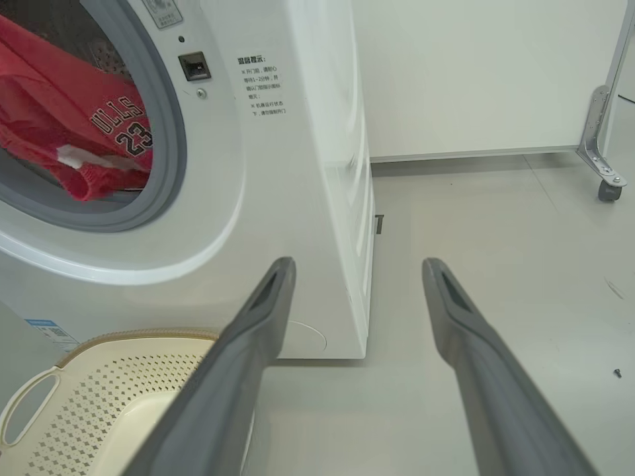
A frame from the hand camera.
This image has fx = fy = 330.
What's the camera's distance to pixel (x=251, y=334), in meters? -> Pixel (x=251, y=334) sits about 0.074 m away.
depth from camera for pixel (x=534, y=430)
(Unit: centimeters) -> About 5.2 cm from the camera.
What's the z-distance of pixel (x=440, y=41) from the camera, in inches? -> 25.7 in.
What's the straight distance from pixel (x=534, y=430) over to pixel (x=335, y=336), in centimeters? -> approx 40.3 cm
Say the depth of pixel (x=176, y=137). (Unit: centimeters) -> It's 29.5 cm away.
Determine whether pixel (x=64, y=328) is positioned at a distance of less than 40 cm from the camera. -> No.
